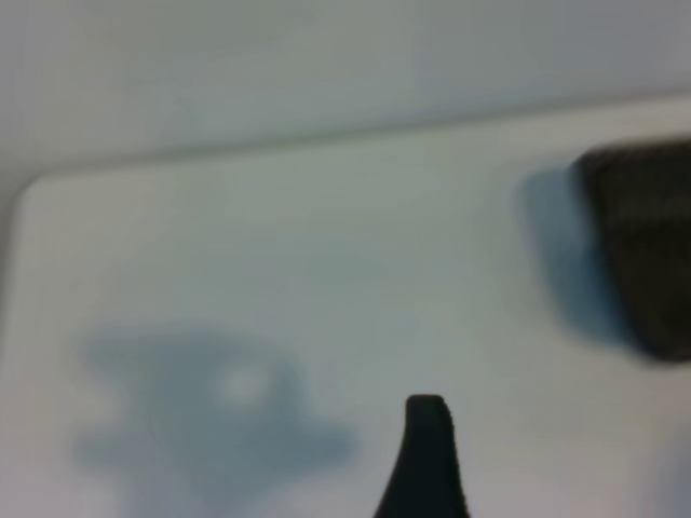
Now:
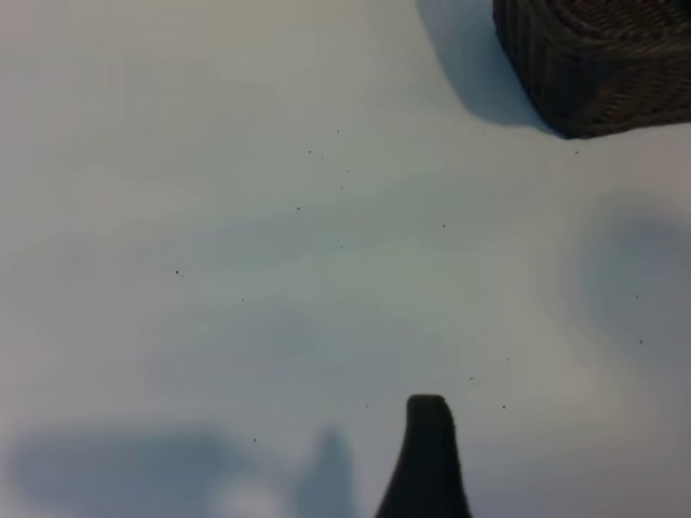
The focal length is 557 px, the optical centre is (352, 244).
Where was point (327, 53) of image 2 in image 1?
[421, 292]
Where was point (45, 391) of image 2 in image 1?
out of view
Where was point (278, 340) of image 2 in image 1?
out of view
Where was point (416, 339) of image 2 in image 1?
out of view
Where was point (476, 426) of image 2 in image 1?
out of view
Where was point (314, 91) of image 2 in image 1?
[410, 328]
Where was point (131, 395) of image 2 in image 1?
out of view
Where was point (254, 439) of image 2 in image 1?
out of view
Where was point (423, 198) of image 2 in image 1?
[486, 437]
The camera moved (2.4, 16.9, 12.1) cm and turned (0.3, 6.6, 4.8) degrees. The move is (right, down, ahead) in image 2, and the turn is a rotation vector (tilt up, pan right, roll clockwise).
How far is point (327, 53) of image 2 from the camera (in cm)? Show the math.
Match in image 1: (421, 292)
Lens distortion: small
Corrected for the turn = (421, 292) rotated by (-0.3, -6.6, -4.8) degrees = (360, 291)
Shift in y = 291 - 53 = 238 px
Pixels from centre = 291 - 244 = 47 px
Depth = (focal length * move down - pixels from centre * move ahead) / shift = (557 * 16.9 - 47 * 12.1) / 238 = (9413.3 - 568.7) / 238 = 8844.6 / 238 = 37.2 cm
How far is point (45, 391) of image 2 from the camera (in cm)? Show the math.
Match in image 1: out of view, so can't triangulate
Depth ~ 25.6 cm
